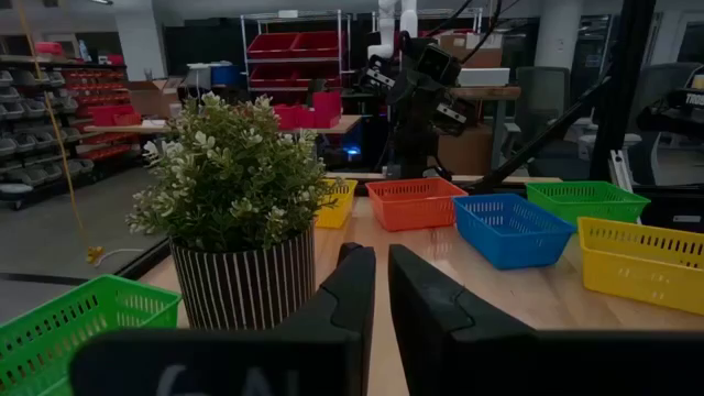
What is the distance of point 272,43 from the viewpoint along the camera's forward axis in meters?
2.926

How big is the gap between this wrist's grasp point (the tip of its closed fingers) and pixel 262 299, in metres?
0.228

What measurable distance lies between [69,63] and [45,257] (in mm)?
1673

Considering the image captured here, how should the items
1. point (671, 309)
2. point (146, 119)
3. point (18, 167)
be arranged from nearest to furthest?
point (671, 309) < point (146, 119) < point (18, 167)

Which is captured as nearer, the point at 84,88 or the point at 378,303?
the point at 378,303

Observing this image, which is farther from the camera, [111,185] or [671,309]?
[111,185]

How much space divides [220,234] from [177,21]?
3882 mm

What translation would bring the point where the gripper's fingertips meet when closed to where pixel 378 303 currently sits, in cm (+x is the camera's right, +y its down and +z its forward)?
(1.8, 9.9, 30.3)

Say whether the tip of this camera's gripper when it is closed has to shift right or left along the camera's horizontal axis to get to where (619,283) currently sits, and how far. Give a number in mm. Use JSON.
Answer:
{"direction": "right", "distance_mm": 299}

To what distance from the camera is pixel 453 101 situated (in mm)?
567

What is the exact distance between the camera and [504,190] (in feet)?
2.454

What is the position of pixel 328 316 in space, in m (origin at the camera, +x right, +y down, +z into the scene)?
(-0.005, 0.020, 0.063)

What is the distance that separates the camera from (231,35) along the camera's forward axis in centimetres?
335.5

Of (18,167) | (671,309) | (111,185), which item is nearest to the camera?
(671,309)

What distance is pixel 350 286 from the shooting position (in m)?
0.075

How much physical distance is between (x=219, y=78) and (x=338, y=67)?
96.8 cm

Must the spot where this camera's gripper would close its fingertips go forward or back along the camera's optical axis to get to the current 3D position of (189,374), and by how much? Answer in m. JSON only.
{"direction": "back", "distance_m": 0.076}

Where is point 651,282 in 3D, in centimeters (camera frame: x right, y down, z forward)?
(33.2, 9.0, 39.4)

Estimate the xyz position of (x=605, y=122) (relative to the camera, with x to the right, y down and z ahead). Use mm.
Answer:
(451, -142, 634)

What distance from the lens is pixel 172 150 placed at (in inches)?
10.51

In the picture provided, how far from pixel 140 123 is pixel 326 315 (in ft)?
8.758

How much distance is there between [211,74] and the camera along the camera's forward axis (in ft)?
8.471

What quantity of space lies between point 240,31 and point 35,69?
160.8cm

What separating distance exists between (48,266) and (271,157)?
94.51 inches

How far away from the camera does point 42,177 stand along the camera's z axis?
116.26 inches

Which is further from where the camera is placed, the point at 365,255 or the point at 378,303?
the point at 378,303

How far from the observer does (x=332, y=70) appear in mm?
3017
